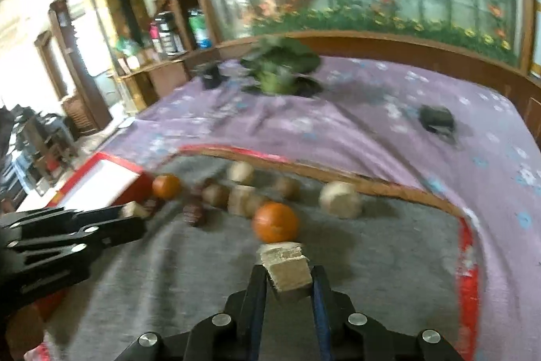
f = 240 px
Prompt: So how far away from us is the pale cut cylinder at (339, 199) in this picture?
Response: 0.199 m or so.

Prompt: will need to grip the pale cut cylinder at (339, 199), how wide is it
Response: Best guess: 0.035 m.

